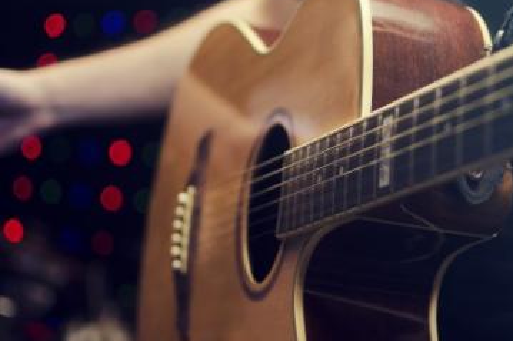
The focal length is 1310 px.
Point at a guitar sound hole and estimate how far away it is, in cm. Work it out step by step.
Location: (266, 204)
Edges: (257, 281), (275, 126)
Size in pixels = √((275 - 257)² + (281 - 126)²) = 156 px
Actual size ≈ 10.7 cm
Depth = focal length × actual size / size in pixels = 1310 × 10.7 / 156 = 89.9 cm
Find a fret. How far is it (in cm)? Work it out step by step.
Location: (473, 119)
Edges: (469, 163), (476, 72)
Size in pixels = √((476 - 469)² + (163 - 72)²) = 91 px
Actual size ≈ 4.9 cm
Depth = focal length × actual size / size in pixels = 1310 × 4.9 / 91 = 70.5 cm
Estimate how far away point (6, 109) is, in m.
1.085
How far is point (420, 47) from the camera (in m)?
0.814
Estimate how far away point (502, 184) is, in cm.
77.9
